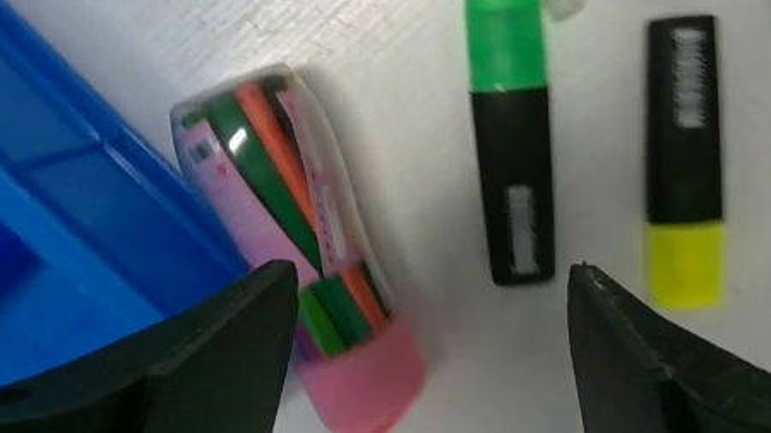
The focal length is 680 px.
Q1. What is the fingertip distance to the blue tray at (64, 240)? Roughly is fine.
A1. 11 centimetres.

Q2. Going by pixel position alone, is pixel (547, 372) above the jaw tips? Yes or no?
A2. No.

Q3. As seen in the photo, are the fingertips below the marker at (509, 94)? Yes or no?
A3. Yes.

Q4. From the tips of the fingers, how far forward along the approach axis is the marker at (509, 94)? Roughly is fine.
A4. 9 centimetres.

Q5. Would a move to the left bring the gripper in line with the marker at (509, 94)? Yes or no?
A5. No.

